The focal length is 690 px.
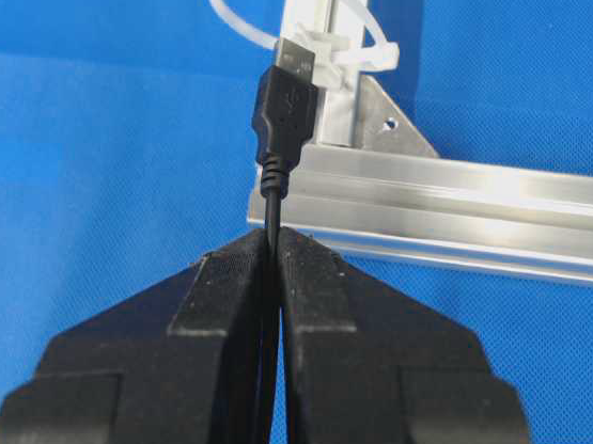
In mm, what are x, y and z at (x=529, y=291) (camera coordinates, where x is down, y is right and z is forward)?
(24, 81, 245)

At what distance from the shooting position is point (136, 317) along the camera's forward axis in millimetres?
98

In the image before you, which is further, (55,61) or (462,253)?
(55,61)

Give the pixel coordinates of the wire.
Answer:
(270, 204)

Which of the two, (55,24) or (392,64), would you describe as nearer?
(392,64)

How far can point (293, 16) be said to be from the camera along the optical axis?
0.827 ft

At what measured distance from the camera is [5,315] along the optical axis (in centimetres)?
24.3

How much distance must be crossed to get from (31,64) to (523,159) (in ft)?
0.636

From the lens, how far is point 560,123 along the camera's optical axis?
0.865ft

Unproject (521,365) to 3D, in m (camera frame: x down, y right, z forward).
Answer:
(0.049, 0.076, 0.237)

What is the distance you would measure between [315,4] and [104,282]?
127 millimetres

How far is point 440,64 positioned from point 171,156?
11.0 cm

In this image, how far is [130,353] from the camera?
84 mm

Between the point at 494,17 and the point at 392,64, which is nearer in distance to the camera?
the point at 392,64

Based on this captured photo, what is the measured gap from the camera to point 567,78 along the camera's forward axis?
270 millimetres

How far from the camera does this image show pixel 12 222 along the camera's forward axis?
0.832 ft

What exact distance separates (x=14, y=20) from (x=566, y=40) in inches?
8.70

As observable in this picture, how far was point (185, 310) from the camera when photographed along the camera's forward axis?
0.327ft
